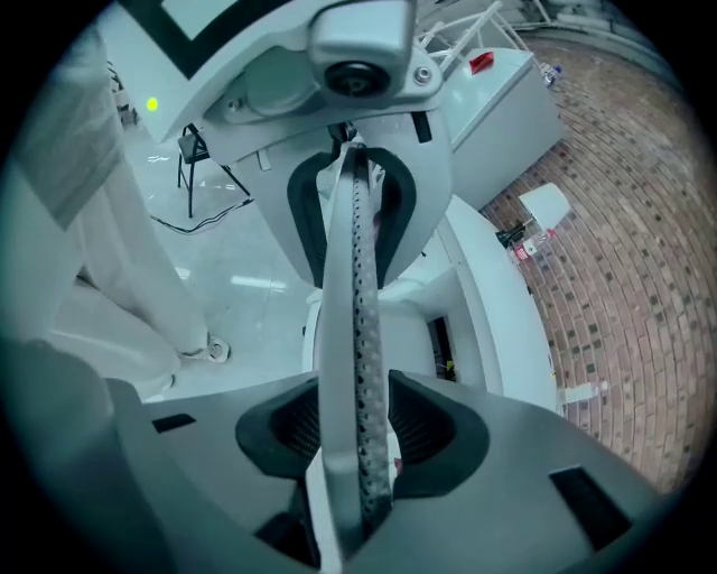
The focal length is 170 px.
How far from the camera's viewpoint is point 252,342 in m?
0.714

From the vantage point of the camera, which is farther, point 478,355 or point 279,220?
point 478,355

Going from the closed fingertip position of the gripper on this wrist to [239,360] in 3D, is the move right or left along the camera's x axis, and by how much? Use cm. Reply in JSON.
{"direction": "left", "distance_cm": 56.3}

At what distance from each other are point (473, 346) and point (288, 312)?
99.7cm

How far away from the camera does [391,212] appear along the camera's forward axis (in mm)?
103

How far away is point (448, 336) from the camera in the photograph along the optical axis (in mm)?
1157

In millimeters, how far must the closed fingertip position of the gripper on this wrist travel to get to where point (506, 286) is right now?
628

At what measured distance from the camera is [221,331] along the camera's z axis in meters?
0.664

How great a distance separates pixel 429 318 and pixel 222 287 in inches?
49.41

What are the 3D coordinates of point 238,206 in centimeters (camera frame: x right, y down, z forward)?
(-86.3, -56.7, 96.3)

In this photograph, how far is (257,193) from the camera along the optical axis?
87 mm

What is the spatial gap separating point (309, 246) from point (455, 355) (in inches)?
50.74

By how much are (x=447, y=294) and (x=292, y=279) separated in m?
0.815

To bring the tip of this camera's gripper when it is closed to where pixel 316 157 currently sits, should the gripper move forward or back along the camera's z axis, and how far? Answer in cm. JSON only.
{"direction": "back", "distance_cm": 3.0}

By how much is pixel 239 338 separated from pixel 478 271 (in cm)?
99.4

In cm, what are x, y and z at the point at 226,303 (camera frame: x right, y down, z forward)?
(-68.2, 7.9, 72.4)

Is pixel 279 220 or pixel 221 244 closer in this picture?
pixel 279 220

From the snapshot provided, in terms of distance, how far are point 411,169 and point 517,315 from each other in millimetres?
604

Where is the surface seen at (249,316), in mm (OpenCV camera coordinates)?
(-562, 145, 752)

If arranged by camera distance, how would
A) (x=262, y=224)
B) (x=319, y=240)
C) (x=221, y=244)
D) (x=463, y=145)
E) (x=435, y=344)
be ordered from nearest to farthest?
(x=319, y=240), (x=463, y=145), (x=221, y=244), (x=262, y=224), (x=435, y=344)

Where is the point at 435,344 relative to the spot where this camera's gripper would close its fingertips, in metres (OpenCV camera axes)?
(0.575, 0.385, 1.096)

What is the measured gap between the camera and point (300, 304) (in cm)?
89.9

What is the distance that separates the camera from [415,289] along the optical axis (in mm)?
659

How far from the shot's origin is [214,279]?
2.413 feet

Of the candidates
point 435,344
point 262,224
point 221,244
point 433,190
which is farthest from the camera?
point 435,344

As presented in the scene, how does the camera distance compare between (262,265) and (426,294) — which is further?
(262,265)

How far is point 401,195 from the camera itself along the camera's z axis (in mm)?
93
